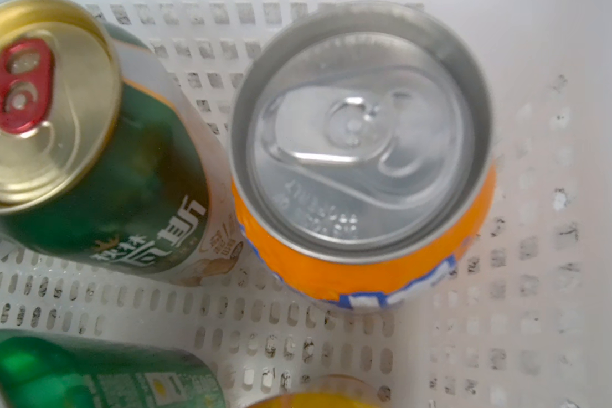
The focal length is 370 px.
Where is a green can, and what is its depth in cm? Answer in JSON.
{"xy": [70, 144], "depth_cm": 8.3}
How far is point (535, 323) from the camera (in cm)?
10.3
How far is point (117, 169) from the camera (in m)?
0.088
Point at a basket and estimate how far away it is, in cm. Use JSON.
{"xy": [550, 357], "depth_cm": 9.5}
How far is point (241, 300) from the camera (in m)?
0.188
